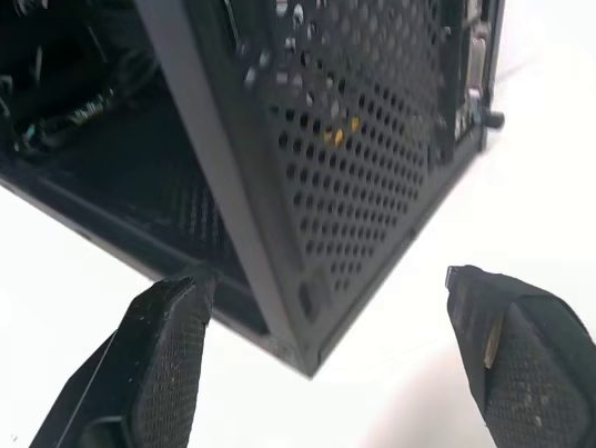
Input: The spot at pixel (337, 68) and the spot at pixel (380, 116): which one is nearer to the camera?
Output: The spot at pixel (337, 68).
Input: Depth order question: does the spot at pixel (353, 105) come after the spot at pixel (228, 334) going away from the camera?
Output: No.
Input: depth check: the spot at pixel (335, 391) beyond the spot at pixel (228, 75)?
Output: Yes.
Input: How far into the scene is the spot at pixel (396, 19), counting from the camera (cm)?
Output: 14.4 cm.
